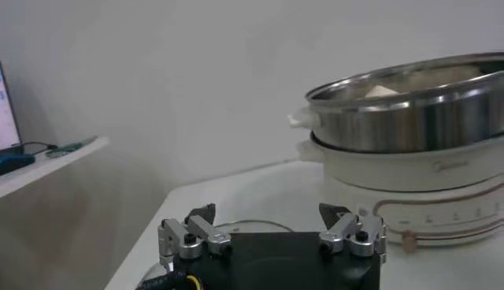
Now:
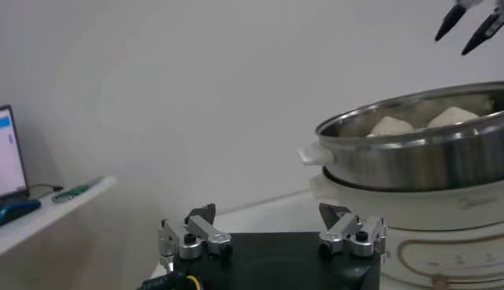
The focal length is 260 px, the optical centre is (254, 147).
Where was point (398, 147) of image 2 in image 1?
[383, 110]
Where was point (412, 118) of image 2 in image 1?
[403, 89]
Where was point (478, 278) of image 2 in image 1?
[443, 235]
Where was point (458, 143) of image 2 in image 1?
[440, 106]
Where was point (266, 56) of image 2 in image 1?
[263, 20]
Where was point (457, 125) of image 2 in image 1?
[441, 88]
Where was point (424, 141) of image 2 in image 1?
[407, 104]
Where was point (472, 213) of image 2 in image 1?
[445, 176]
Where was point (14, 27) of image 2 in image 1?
out of view
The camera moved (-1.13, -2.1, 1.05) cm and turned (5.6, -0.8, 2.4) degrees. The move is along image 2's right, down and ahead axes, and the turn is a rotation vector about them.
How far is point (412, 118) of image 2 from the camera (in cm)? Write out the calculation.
Match in image 1: (403, 89)
Lens distortion: small
Without the rotation = (403, 89) rotated by (-5.6, 0.8, -2.4) degrees = (403, 109)
Parallax in x = 403 - 412 = -9 px, too small to triangulate
Depth ~ 50.8 cm
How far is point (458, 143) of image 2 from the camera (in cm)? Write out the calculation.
Match in image 1: (440, 106)
Lens distortion: small
Without the rotation = (440, 106) rotated by (-5.6, 0.8, -2.4) degrees = (442, 124)
Parallax in y = 124 - 143 = -19 px
Pixels from centre = 124 - 147 = -23 px
Depth = (focal length * move down - pixels from centre * move ahead) / parallax = (260 * (-2.1) - (-23) * 1.05) / (-19) = (-546 - (-24.15)) / (-19) = -521.85 / (-19) = 27.5 cm
